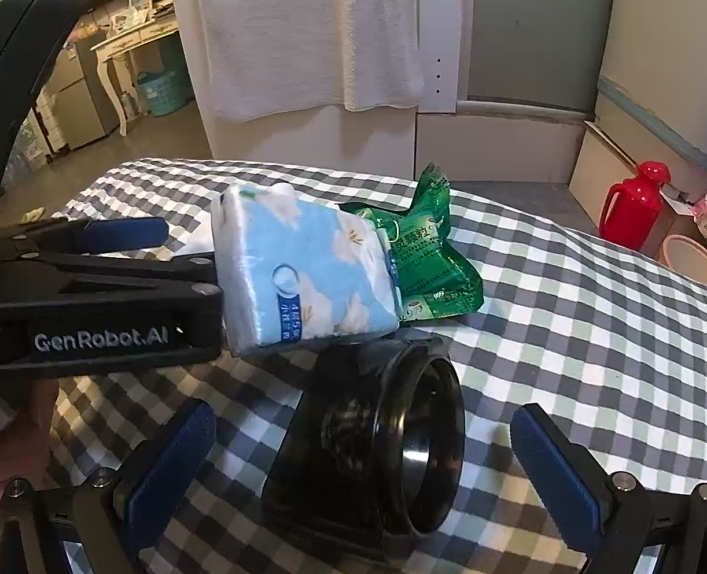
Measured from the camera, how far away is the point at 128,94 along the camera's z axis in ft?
6.57

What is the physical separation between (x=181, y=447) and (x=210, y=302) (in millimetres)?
42

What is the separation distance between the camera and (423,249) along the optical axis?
0.510 ft

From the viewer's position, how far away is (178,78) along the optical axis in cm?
195.6

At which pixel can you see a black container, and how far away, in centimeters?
[381, 455], 7.5 centimeters

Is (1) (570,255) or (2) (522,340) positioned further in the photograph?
(1) (570,255)

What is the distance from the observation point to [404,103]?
2.872 feet

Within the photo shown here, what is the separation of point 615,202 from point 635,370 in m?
0.78

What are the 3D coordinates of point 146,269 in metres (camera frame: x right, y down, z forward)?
(-0.057, -0.005, 0.087)

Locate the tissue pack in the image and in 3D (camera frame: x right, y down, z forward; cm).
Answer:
[306,275], at (-1.4, -0.3, 10.6)

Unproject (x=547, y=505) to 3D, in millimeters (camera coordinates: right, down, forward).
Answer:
(53, 59, 74)

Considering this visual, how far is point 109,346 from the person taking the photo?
0.237 ft

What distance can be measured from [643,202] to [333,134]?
2.736ft

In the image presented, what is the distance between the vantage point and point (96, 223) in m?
0.14

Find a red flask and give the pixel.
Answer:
(633,203)

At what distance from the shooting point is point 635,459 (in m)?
0.10

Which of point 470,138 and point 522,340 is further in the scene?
point 470,138

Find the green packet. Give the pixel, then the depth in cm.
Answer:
(422,264), 15.5 cm

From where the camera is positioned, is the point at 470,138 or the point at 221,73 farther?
the point at 470,138

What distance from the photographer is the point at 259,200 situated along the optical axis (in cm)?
10.2

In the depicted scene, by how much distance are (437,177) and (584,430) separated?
138mm
